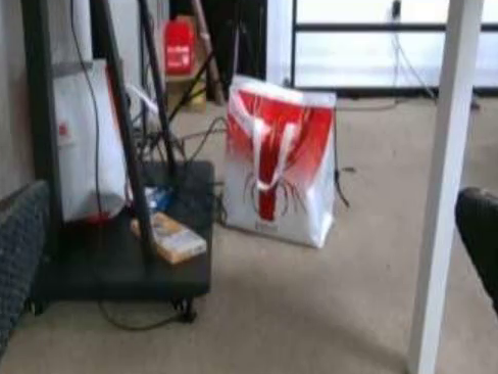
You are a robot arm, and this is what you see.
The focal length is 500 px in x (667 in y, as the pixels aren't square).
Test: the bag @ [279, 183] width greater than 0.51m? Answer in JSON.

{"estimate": false}

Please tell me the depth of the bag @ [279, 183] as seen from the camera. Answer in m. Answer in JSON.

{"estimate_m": 1.32}

